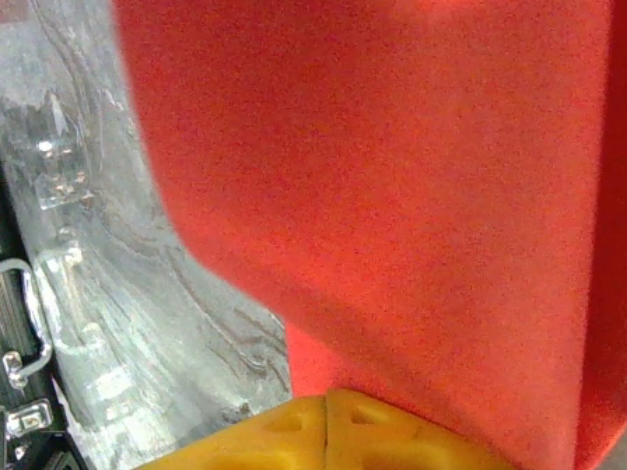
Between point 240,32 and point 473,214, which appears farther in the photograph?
point 240,32

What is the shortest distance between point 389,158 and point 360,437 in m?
0.04

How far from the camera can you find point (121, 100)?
152 mm

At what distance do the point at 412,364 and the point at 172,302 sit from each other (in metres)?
0.10

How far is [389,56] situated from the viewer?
0.208 ft

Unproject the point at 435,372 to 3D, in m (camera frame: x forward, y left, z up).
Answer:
(0.073, -0.016, -0.018)

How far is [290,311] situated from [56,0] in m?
0.14

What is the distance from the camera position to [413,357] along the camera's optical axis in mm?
76

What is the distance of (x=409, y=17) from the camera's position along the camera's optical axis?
0.195 ft

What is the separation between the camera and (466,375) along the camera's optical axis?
0.07 m

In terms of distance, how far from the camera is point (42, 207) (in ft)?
1.06

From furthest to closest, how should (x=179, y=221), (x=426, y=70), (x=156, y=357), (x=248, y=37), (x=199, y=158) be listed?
(x=156, y=357), (x=179, y=221), (x=199, y=158), (x=248, y=37), (x=426, y=70)

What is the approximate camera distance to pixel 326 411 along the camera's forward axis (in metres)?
0.08

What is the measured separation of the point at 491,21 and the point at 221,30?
0.06 m

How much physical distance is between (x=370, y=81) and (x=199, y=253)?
0.08 metres

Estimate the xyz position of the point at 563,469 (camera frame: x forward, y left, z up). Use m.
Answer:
(0.061, -0.028, -0.026)

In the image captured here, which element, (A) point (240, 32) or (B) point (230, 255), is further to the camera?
(B) point (230, 255)

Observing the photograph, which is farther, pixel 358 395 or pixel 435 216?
pixel 358 395

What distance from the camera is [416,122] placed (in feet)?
0.21

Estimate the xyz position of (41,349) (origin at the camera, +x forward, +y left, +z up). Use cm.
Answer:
(47.8, 23.6, -9.9)

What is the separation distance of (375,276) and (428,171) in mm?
20

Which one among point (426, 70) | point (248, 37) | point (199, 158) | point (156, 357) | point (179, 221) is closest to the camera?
point (426, 70)

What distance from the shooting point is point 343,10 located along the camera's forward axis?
2.67 inches
